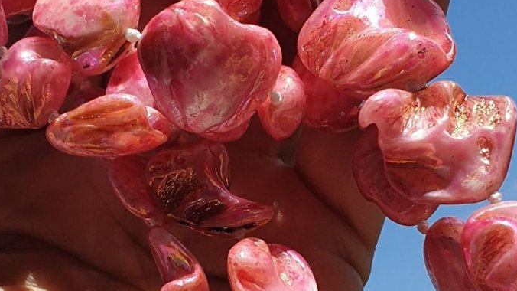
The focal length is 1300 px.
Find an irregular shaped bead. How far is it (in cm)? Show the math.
Position in the image: (375, 35)
Edges: (299, 35), (452, 38)
Size in pixels = sqrt((452 - 299)^2 + (38 - 35)^2) = 153 px
Real size ≈ 2.7 cm
Distance = focal length * real size / size in pixels = 1300 * 2.7 / 153 = 22.9 cm
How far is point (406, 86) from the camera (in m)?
0.229
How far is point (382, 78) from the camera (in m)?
0.227
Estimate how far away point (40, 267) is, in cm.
24.6
